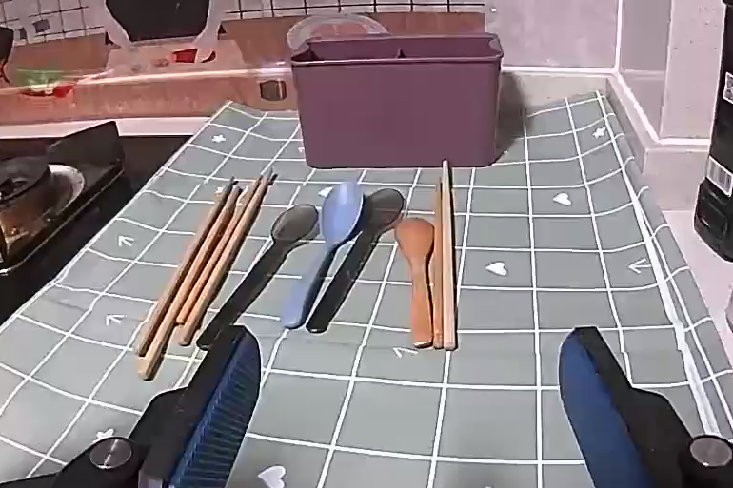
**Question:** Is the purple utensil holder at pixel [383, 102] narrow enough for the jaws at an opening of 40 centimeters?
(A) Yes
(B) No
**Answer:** A

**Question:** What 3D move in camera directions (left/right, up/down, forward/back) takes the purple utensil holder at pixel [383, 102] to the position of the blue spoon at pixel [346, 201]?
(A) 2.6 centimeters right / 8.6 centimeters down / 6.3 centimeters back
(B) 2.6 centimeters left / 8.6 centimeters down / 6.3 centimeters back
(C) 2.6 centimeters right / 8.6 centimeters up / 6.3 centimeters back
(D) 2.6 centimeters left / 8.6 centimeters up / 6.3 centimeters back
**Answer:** B

